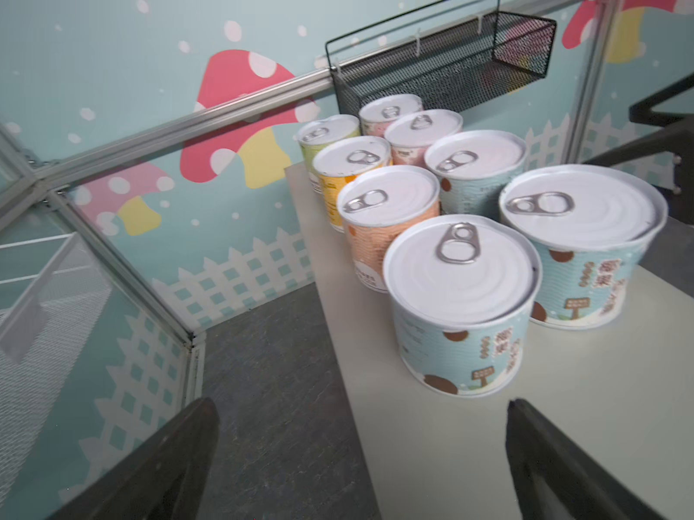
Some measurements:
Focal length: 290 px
Operator: Can you tell me which is farther away, the spot at pixel (76, 97) or the spot at pixel (550, 465)?
1: the spot at pixel (76, 97)
2: the spot at pixel (550, 465)
Robot: 1: the spot at pixel (76, 97)
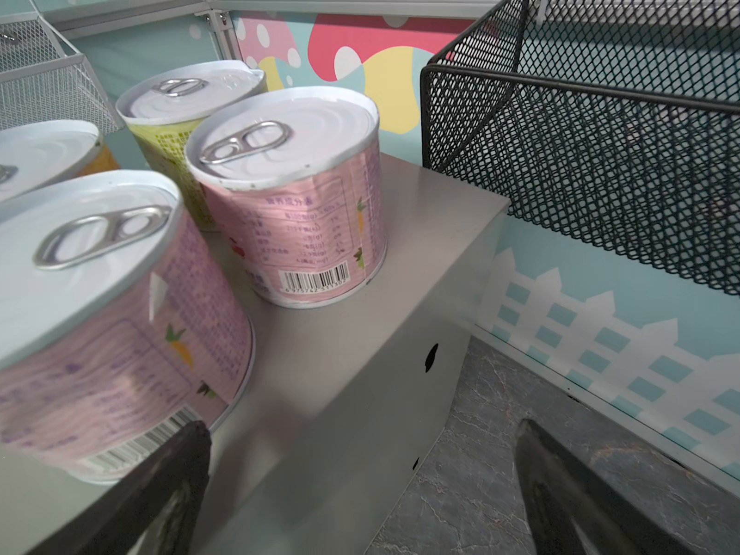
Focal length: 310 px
Operator: Can you tell me which is farther away, the spot at pixel (147, 268) or the spot at pixel (250, 214)?
1: the spot at pixel (250, 214)
2: the spot at pixel (147, 268)
Robot: 1: the spot at pixel (250, 214)
